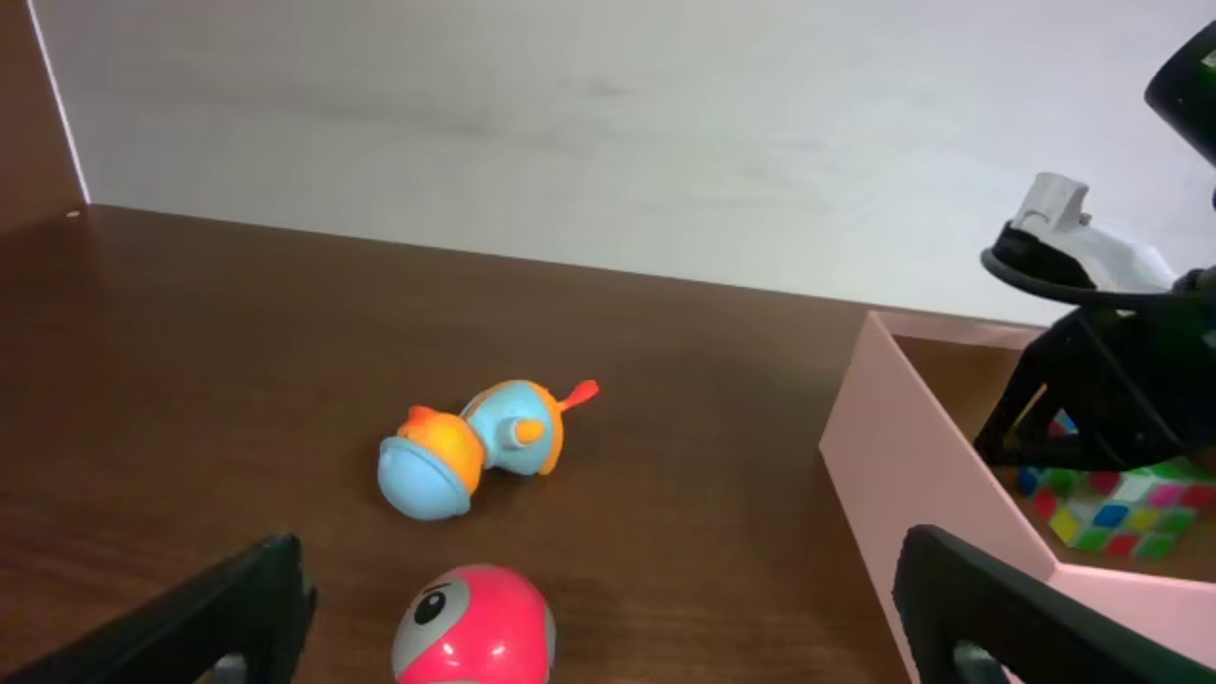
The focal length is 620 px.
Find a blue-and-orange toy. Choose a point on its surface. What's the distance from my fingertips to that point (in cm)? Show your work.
Where the fingertips would meet: pixel (602, 562), depth ≈ 9.5 cm
Blue-and-orange toy: pixel (504, 436), depth ≈ 32.9 cm
Ahead = object depth − fingertip depth = 32.9 − 9.5 = 23.4 cm
Right of the fingertips ≈ -5.5 cm
Down from the fingertips ≈ 1.5 cm
Total distance = √(ahead² + right² + down²) = √(23.4² + (-5.5)² + 1.5²) = 24.1 cm
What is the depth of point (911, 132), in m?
0.55
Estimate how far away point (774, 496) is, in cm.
36.6
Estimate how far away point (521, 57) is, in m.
0.54
